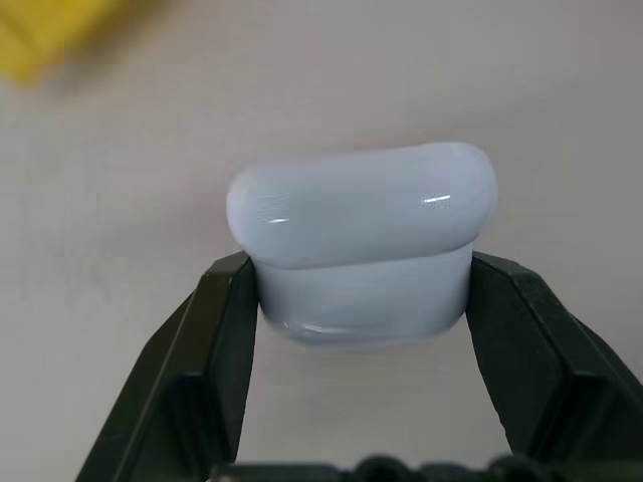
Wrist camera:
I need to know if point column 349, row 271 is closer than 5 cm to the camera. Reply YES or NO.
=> NO.
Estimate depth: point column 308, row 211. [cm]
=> 7.5
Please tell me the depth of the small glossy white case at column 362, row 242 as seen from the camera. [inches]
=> 3.0
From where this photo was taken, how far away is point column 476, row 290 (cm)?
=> 9.0
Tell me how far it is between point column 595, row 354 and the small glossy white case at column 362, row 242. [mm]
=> 43
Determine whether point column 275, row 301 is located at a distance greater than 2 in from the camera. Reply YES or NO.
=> YES.
